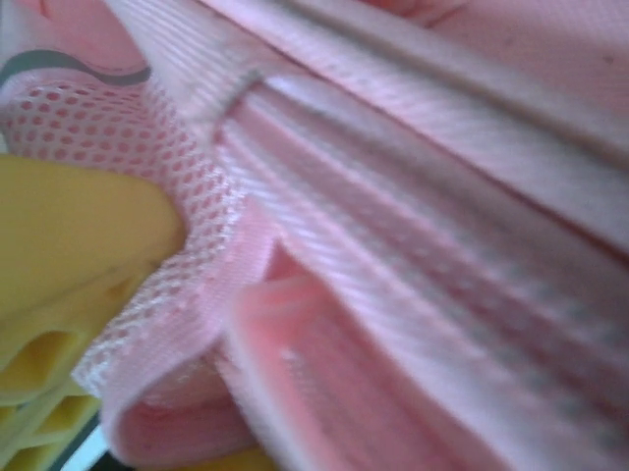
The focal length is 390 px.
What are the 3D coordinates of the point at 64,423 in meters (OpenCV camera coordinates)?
(-0.045, 0.033, 0.070)

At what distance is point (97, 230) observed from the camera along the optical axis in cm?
6.1

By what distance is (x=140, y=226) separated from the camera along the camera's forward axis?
0.066 m

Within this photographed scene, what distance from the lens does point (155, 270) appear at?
0.066 metres

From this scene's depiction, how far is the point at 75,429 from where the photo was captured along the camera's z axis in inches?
2.88

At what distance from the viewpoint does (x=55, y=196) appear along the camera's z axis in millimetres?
60

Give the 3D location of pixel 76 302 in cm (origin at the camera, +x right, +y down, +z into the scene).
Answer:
(-3.3, 0.9, 5.4)

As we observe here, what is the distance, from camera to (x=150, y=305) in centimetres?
6.3

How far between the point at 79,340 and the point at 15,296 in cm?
1.2

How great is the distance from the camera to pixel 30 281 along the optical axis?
0.052 m

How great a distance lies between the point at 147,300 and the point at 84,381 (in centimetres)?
1.7

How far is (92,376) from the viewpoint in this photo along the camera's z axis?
0.063 m

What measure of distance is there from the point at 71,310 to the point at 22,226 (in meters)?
0.014

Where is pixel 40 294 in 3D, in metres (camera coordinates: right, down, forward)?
(-0.036, 0.007, 0.051)

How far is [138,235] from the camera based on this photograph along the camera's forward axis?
6.5 cm
